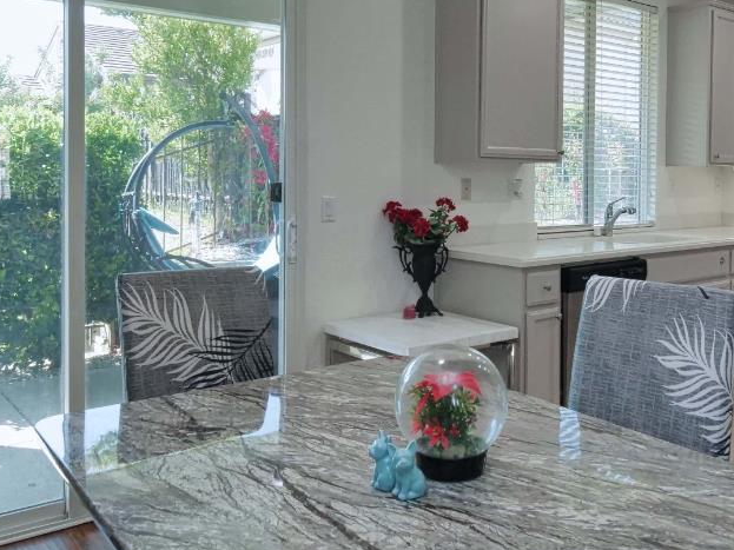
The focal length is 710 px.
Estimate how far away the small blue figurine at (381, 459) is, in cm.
126.8
